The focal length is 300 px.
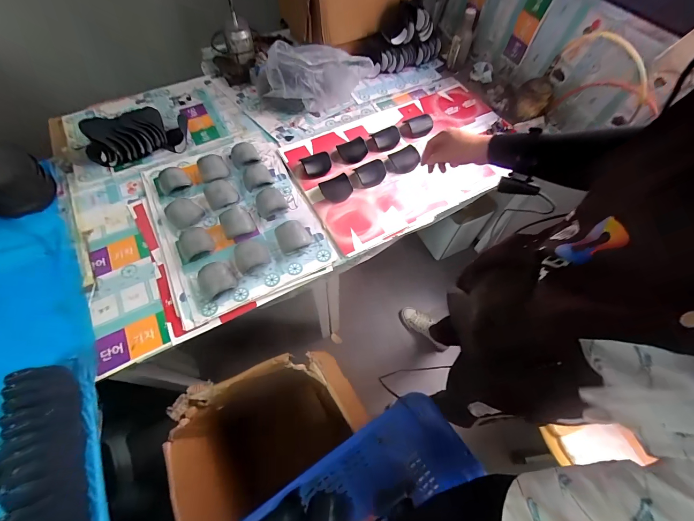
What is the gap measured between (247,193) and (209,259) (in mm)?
247

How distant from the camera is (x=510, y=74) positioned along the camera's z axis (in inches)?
47.94

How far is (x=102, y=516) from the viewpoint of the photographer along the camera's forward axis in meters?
0.575

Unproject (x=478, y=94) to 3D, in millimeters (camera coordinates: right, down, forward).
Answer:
(538, -676, 1225)

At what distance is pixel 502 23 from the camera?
1216mm

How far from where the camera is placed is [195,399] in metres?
0.823

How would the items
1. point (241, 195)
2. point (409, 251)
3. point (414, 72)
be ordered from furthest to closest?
point (409, 251) > point (414, 72) > point (241, 195)

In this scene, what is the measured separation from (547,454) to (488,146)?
1.370 metres

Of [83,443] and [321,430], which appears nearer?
[83,443]

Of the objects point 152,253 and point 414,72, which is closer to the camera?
point 152,253

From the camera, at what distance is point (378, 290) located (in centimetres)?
165.3

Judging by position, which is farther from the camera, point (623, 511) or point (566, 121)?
point (566, 121)

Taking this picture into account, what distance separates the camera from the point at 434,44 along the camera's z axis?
1.301 metres

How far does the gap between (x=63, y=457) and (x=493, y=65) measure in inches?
72.97

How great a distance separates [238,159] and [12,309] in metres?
0.708

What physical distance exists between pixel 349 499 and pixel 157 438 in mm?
979

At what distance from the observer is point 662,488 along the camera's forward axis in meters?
0.189

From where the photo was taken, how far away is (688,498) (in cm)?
17.1

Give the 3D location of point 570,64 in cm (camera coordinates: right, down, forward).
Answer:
(75.1, -65.9, 101.2)

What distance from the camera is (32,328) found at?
74.5 centimetres

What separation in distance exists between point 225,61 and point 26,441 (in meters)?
1.378

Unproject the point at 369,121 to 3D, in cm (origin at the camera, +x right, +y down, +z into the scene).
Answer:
(8.1, -50.3, 109.2)

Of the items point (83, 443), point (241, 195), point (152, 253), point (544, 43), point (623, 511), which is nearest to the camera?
point (623, 511)
